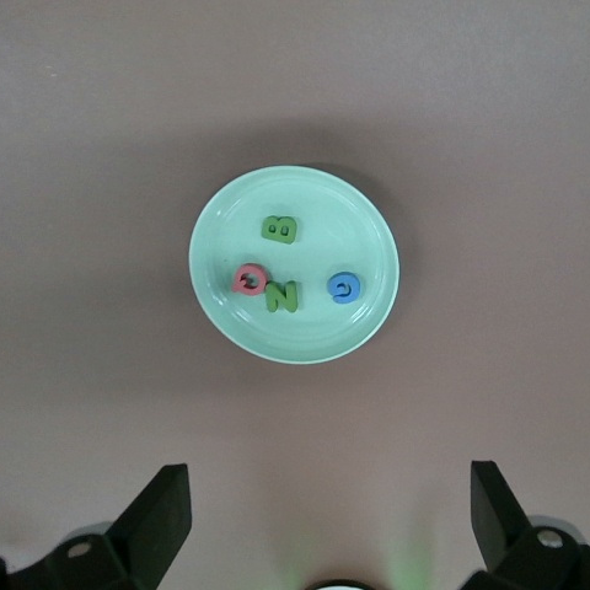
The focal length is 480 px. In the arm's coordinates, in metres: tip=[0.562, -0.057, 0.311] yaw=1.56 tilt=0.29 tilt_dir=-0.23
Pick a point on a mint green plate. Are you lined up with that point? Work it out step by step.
Mint green plate: pixel (343, 236)
Going straight down, the gripper lands at: (366, 234)
Error right in the image: about -0.022 m
Error up in the image: about -0.003 m
Image right, in the arm's axes = (cos(yaw), sin(yaw)) = (cos(1.56), sin(1.56)) = (0.011, 1.000)
Image up, in the arm's axes = (-sin(yaw), cos(yaw)) = (-1.000, 0.011)
Move = error right * image right + error up * image up = -0.022 * (0.011, 1.000) + (-0.003) * (-1.000, 0.011) = (0.003, -0.022) m
Target = tip + move = (0.562, -0.057) + (0.003, -0.022) = (0.565, -0.079) m
Distance to move = sqrt(0.003^2 + (-0.022)^2) = 0.022 m
Lined up (within 0.02 m)? 0.022 >= 0.02, so no
